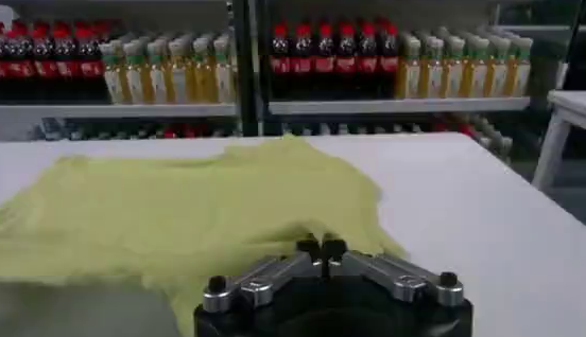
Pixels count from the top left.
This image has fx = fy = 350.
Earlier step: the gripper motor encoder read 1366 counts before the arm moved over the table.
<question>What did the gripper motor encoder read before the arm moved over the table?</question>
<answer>1366 counts</answer>
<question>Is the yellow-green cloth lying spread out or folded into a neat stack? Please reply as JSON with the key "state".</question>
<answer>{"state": "spread out"}</answer>
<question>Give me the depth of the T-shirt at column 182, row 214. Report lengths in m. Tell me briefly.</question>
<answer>About 0.469 metres from the camera.</answer>
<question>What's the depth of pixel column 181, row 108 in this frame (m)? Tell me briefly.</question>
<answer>Roughly 1.188 metres from the viewpoint.</answer>
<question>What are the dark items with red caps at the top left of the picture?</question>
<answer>They are bottles of a dark drink with red caps and red labels.</answer>
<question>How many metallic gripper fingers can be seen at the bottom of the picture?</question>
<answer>Two fingers</answer>
